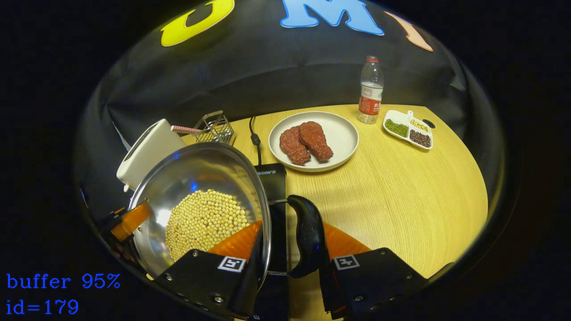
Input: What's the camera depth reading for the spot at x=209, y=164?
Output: 0.203 m
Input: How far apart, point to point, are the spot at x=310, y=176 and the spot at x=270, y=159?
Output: 0.103 m
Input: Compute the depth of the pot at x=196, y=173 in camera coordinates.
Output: 0.214 m
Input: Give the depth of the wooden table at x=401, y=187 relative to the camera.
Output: 0.213 m
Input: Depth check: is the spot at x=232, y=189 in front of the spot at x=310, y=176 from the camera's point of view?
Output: yes
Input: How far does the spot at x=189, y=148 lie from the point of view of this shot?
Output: 0.193 m
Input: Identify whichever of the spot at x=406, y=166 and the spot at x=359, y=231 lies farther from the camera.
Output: the spot at x=406, y=166
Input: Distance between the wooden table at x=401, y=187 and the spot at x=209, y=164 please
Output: 0.355 m
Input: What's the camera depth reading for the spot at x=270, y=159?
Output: 0.331 m
